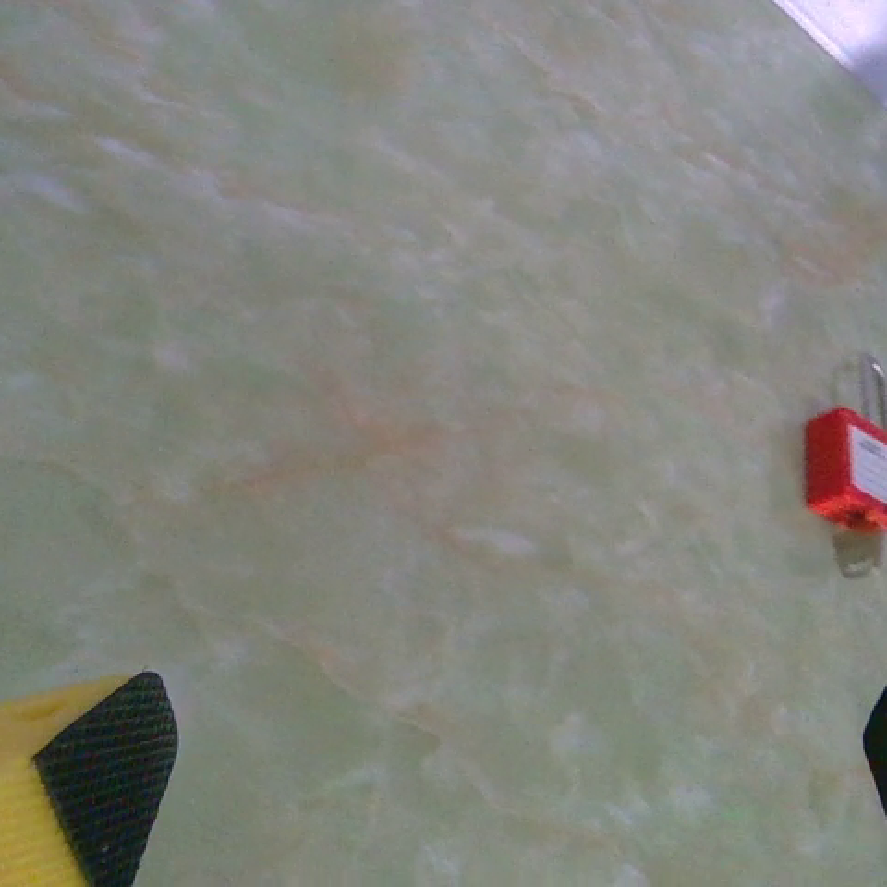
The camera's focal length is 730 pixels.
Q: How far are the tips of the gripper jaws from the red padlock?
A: 25.7 centimetres away.
